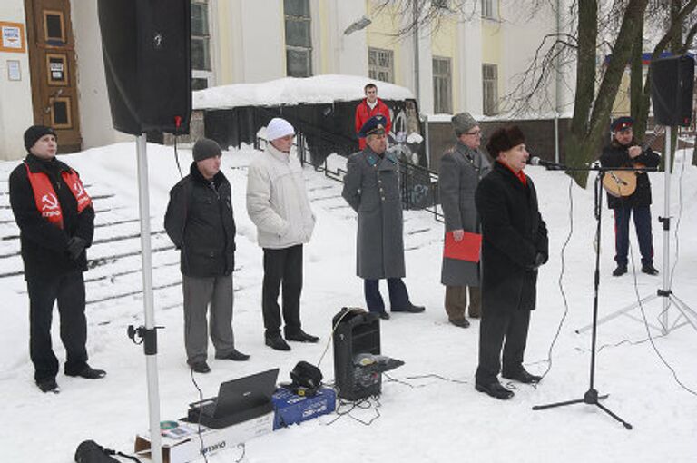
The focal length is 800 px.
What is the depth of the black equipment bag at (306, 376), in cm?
528.9
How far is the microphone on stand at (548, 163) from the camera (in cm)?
522.7
